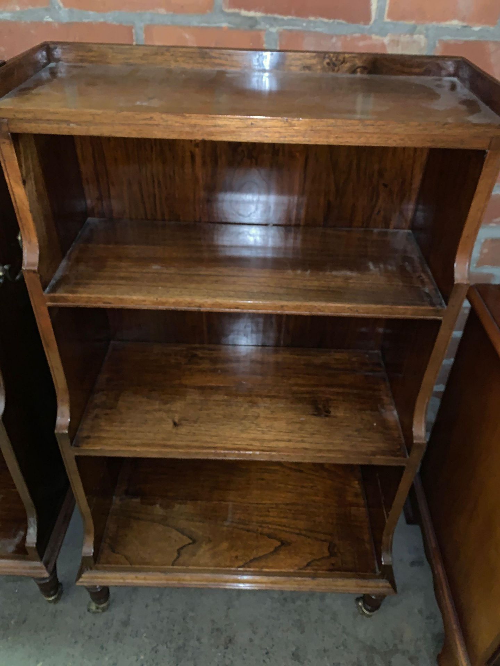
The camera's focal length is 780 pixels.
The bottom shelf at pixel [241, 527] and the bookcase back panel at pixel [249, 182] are 0.66 metres apart.
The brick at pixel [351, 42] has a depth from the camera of 1.23 metres.
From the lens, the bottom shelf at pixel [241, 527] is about 1.49 metres away.
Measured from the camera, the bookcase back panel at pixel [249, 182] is 1.27 metres away.
